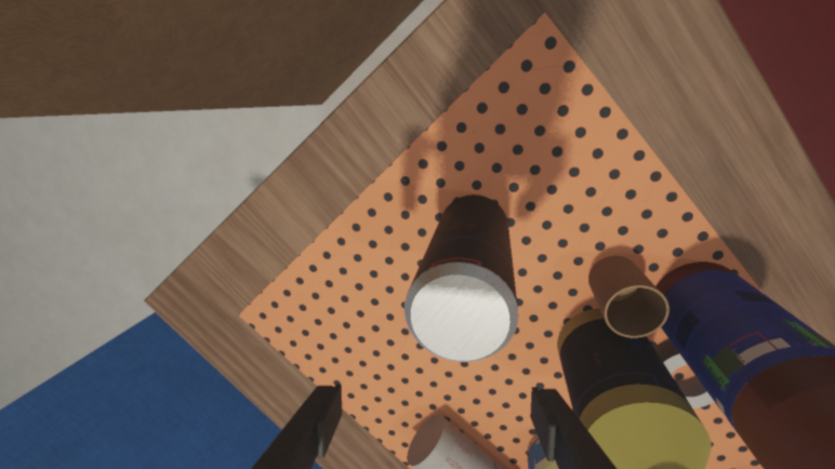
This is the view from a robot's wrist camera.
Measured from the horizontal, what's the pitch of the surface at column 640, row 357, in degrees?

90

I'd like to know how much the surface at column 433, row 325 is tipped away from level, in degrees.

0

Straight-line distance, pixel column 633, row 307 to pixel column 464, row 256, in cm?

17.6

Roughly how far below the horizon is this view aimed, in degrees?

67

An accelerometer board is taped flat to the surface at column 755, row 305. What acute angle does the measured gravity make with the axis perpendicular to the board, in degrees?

90

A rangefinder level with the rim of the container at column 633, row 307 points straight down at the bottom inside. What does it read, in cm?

4.6

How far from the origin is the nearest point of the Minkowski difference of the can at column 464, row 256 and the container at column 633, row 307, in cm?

6.9

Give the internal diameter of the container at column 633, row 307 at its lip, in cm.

3.6

